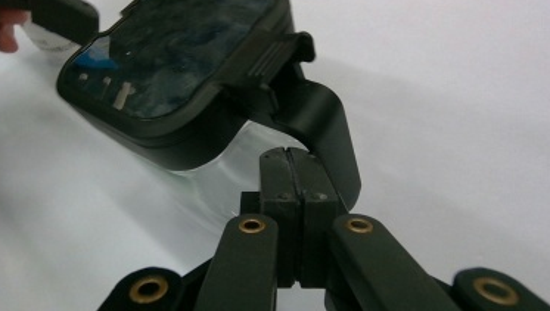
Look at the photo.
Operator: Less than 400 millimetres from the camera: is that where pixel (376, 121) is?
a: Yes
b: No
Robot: a
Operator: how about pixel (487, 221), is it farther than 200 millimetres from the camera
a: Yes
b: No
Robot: b
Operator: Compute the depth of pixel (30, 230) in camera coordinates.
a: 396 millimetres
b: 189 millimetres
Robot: b
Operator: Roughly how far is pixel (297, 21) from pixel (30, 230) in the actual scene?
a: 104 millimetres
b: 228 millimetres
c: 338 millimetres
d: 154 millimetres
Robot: b
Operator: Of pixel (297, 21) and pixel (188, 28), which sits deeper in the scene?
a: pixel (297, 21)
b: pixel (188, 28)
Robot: a
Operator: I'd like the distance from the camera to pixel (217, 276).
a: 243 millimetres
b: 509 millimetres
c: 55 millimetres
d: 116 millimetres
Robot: c
